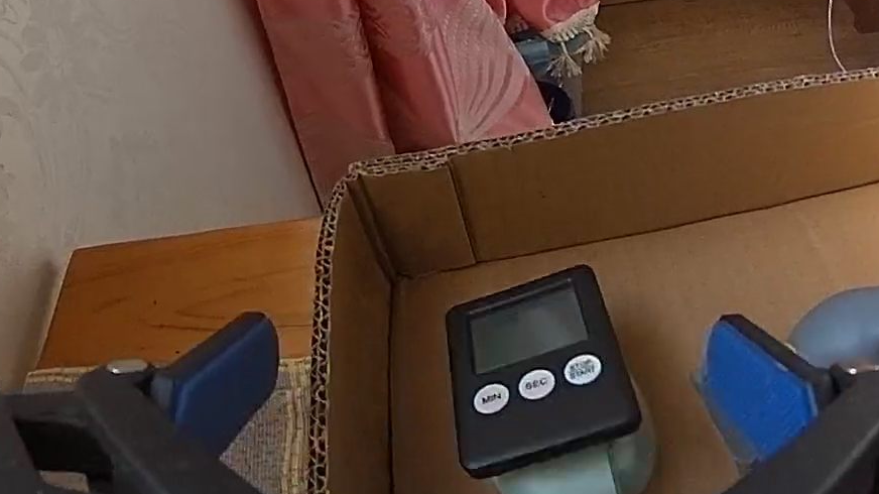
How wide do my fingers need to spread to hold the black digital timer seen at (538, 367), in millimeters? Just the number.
52
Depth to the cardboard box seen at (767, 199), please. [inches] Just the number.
11.3
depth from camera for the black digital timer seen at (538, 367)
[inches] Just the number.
8.7
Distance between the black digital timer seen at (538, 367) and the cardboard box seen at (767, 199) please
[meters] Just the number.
0.125
